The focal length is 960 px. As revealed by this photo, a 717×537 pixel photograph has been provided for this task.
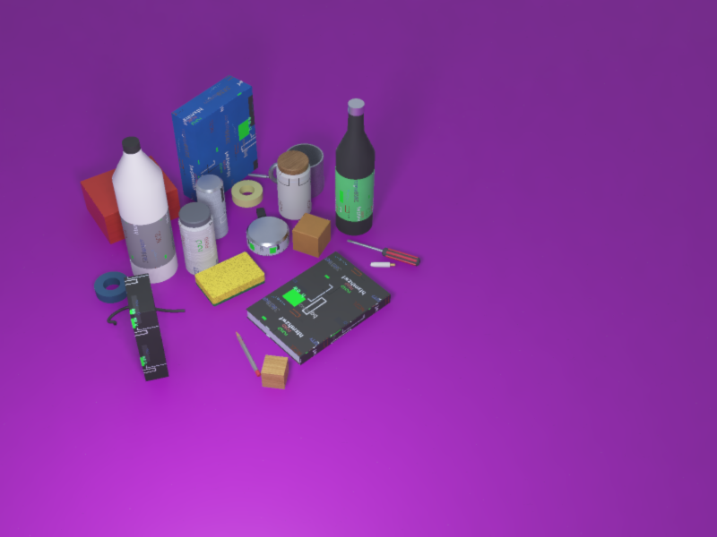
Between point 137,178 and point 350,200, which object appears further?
point 350,200

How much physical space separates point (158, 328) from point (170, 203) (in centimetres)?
41.5

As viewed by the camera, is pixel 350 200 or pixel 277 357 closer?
pixel 277 357

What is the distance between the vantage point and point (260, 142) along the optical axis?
214.7 cm

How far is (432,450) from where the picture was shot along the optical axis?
1597 mm

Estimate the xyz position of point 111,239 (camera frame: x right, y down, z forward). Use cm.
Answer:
(-49.1, -5.8, 191.0)

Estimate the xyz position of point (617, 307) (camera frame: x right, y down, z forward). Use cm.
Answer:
(49.3, 7.4, 182.4)

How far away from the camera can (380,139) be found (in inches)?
85.16

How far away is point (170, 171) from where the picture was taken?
2075 millimetres

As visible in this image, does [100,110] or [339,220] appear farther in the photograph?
[100,110]

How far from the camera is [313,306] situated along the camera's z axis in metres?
1.781

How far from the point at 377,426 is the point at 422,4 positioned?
1.352 meters

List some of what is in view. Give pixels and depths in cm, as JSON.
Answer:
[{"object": "bottle", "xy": [354, 175], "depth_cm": 183.1}, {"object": "jar", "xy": [197, 237], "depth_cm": 178.0}]

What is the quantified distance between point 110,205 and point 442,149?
733mm

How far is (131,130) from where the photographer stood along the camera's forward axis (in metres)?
2.170

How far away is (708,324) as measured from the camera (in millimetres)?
1798

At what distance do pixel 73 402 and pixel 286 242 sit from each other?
0.512 meters

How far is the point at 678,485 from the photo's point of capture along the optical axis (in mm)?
1559
